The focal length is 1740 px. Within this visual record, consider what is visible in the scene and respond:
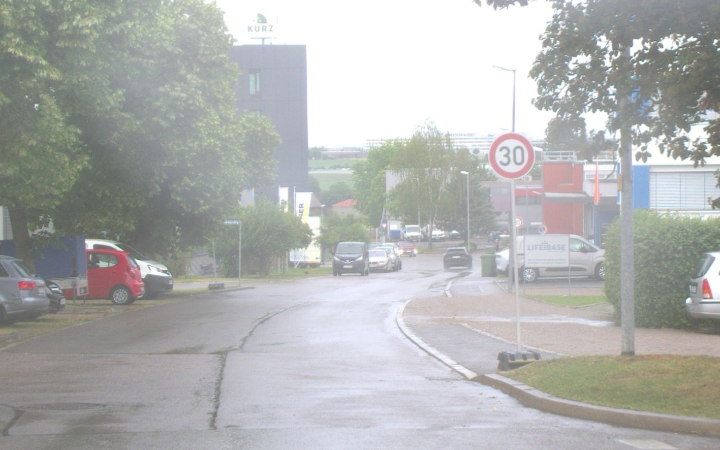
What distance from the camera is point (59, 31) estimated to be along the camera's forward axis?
87.7ft

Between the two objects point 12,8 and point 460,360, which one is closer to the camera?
point 460,360

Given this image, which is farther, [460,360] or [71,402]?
[460,360]

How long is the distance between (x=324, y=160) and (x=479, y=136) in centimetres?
198

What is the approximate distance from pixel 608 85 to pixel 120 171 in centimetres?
2754

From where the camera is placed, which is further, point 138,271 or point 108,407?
point 138,271

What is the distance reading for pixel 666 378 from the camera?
707 inches

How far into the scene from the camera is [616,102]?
18.0m

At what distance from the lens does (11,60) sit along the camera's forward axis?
2653cm

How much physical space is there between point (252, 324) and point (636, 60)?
19.4 metres

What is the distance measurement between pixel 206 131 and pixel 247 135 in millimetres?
9363

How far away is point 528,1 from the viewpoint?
16.6m

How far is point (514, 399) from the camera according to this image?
17.8 meters

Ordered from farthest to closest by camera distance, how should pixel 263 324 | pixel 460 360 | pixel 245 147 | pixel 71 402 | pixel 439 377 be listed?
pixel 245 147 > pixel 263 324 > pixel 460 360 > pixel 439 377 > pixel 71 402

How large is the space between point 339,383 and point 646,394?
4556mm

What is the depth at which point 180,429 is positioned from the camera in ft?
47.8

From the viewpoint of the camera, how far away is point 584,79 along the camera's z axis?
18.1 m

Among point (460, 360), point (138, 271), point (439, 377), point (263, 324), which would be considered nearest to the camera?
point (439, 377)

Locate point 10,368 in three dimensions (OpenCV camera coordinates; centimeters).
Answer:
(-461, 189, 2294)

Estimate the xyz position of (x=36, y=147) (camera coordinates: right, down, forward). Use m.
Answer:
(-5.02, -1.21, 27.06)

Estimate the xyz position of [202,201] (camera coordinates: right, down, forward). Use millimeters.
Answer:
(-4710, -688, 52186)

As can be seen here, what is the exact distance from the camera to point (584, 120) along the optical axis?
1782cm

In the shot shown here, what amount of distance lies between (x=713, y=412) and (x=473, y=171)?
7853 millimetres
